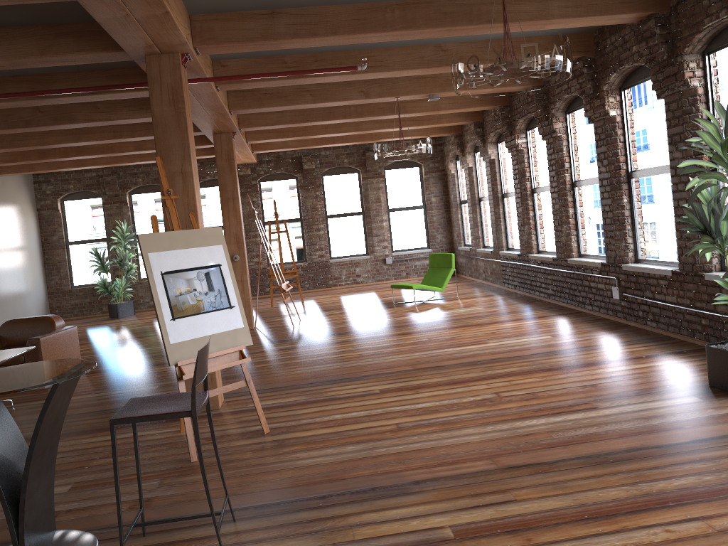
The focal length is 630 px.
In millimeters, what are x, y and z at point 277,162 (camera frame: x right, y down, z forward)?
(-1996, -1882, 14556)

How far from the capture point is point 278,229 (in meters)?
12.9

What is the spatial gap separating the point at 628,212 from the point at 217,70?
4.89 metres

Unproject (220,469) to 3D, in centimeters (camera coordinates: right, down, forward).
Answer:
(-74, 117, 327)

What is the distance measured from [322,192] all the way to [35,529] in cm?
1207

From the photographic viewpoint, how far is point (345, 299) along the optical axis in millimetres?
12454

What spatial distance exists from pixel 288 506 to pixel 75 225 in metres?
12.7

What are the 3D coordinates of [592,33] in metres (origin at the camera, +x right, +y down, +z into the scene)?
(2.64, -2.42, 7.27)

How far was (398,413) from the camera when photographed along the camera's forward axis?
4.82 metres

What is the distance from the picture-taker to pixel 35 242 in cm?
1375

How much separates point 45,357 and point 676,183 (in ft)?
23.0

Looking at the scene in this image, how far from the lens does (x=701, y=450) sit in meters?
3.56

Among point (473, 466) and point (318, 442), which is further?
point (318, 442)

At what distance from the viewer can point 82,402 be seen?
20.4 ft

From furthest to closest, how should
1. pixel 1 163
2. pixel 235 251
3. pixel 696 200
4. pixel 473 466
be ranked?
pixel 1 163
pixel 235 251
pixel 696 200
pixel 473 466

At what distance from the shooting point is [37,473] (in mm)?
3000

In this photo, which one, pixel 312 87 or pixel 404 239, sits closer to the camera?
pixel 312 87

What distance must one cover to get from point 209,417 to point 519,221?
8.07m

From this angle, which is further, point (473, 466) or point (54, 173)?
point (54, 173)

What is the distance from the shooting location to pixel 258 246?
14585mm

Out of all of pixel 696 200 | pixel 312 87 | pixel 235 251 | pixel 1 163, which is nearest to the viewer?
pixel 696 200

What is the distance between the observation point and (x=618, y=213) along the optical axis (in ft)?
23.9

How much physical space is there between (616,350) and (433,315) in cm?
360
